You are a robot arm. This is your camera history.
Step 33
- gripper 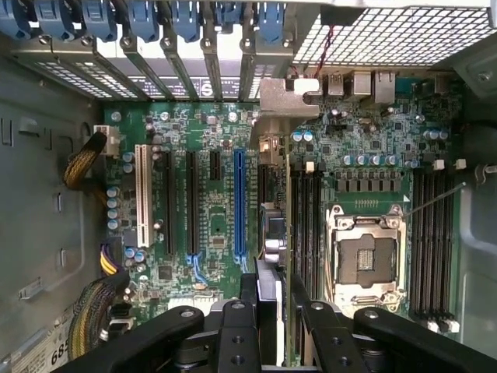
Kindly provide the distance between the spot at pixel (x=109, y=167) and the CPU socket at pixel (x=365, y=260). 24.2 cm.
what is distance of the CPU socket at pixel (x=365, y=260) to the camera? 27.9 cm.
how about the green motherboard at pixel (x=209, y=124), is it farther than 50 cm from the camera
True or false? False.
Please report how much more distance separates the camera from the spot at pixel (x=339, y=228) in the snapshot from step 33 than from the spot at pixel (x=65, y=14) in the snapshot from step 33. 13.0 cm.
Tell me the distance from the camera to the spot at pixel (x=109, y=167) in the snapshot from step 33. 26.3 cm.
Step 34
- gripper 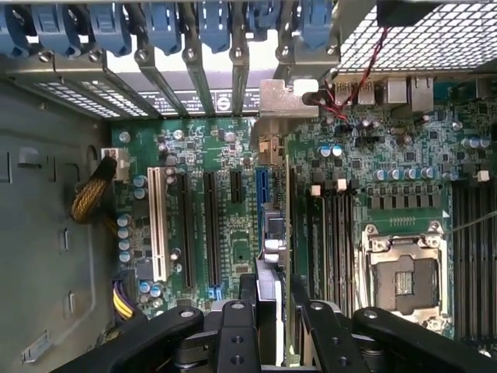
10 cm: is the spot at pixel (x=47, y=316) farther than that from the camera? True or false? True.
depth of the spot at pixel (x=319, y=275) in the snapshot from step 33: 27.7 cm.
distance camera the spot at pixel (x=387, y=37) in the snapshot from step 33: 18.1 cm.
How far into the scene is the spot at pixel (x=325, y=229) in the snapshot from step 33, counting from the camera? 27.8 cm.
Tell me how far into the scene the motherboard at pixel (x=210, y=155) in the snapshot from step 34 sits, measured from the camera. 24.0 cm.
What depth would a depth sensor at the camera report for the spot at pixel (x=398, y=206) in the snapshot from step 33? 27.9 cm.
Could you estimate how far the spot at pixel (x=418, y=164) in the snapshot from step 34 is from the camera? 25.0 cm.
